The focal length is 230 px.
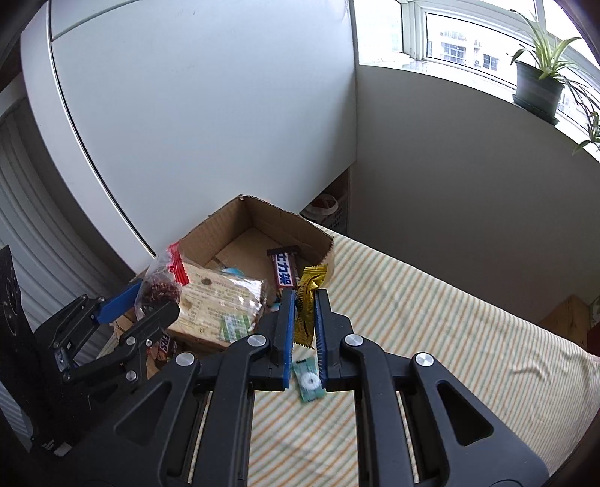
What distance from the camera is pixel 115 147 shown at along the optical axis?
0.623 feet

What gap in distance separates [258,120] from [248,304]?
298 mm

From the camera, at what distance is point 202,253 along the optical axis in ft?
1.01

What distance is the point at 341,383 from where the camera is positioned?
0.208ft

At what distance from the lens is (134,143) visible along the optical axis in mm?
210

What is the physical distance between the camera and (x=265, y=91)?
0.33 m

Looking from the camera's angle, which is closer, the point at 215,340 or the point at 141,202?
the point at 215,340

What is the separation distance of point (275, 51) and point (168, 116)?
0.713ft

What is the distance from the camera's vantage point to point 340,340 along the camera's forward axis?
0.255 ft

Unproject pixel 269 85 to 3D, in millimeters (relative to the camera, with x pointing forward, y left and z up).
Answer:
(332, 54, 259)

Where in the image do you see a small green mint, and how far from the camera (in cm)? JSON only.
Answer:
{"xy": [309, 382], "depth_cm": 19.9}

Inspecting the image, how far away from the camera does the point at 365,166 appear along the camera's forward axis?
0.70m

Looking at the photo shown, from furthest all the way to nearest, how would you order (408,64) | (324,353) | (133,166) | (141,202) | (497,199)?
(408,64) → (497,199) → (141,202) → (133,166) → (324,353)

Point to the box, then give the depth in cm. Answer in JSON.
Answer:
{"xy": [263, 239], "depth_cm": 33.8}

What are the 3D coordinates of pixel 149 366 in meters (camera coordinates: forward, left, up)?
(0.206, 0.186, -0.160)

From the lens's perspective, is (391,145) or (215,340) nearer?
(215,340)

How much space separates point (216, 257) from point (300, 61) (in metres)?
0.39

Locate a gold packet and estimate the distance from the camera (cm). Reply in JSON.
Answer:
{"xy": [308, 300], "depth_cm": 11.4}

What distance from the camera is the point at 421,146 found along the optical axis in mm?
528

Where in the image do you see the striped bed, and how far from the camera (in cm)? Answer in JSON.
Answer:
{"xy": [431, 337], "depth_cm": 21.2}

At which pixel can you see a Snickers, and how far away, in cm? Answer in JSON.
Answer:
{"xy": [284, 270], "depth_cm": 26.9}

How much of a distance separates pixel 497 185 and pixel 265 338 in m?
0.66

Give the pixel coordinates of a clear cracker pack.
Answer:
(219, 300)
